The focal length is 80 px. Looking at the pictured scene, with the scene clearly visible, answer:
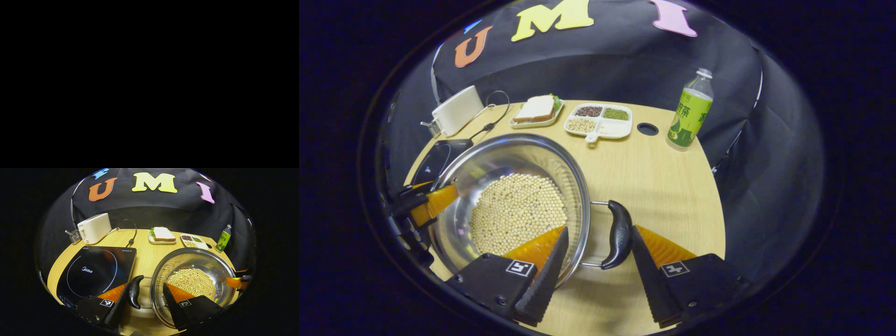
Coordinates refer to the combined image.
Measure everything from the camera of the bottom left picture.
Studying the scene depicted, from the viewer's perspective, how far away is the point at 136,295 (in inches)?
4.11

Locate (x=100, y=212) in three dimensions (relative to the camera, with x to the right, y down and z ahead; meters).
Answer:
(-0.408, -0.393, 0.446)

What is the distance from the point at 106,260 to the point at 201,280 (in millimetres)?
293

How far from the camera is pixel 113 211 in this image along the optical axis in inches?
18.17

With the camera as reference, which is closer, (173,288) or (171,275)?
(173,288)

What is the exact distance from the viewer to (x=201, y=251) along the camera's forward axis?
0.194m

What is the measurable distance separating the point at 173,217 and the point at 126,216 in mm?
372

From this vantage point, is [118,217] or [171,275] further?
[118,217]

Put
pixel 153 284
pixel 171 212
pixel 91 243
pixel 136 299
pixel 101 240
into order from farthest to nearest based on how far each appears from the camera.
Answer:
pixel 171 212
pixel 101 240
pixel 91 243
pixel 153 284
pixel 136 299

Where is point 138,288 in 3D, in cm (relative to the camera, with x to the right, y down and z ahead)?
(-1.8, 7.4, 11.9)

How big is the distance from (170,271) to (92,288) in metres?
0.206

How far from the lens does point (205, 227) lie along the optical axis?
49.8 centimetres

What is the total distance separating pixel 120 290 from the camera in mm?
103

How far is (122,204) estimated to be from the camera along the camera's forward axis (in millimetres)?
431

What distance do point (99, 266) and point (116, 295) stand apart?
12.8 centimetres

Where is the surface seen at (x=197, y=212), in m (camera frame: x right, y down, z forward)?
(0.402, -0.380, 0.432)

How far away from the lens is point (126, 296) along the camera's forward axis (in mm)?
97

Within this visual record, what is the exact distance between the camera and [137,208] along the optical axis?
46.5cm

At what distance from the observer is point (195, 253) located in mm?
196

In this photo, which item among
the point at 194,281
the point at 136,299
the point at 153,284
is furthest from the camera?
the point at 194,281

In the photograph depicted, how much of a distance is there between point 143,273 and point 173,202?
0.580 meters

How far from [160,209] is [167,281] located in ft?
1.759

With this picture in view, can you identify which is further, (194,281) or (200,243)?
(200,243)
